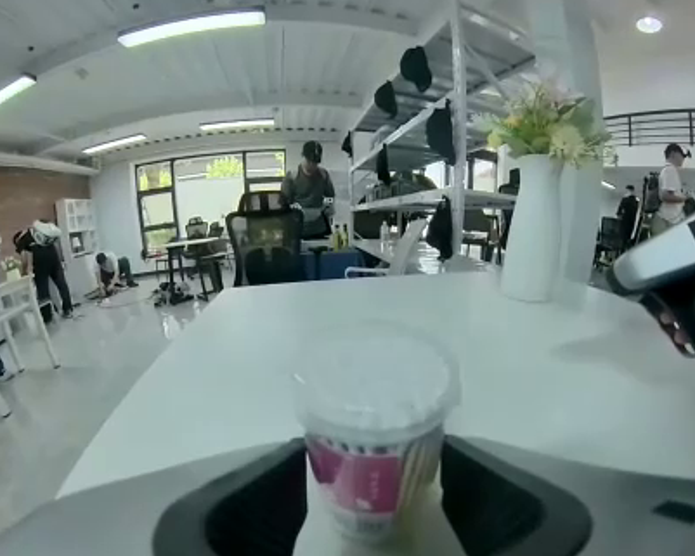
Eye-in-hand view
The distance between the lens and the spot at (198, 142) is 459.7 cm.
The distance between the lens and the spot at (557, 409) is 14.5 cm.
Of the spot at (151, 355) and the spot at (558, 241), the shallower in depth is the spot at (558, 241).
The depth of the spot at (531, 115) is 31.3 cm.
Relative to the camera, the spot at (252, 224) sits at a depth of 165.9 cm.
The spot at (506, 139) has a depth from the camera of 36.5 cm.
The estimated distance from the spot at (151, 355) to the spot at (557, 409) is 240.5 cm.
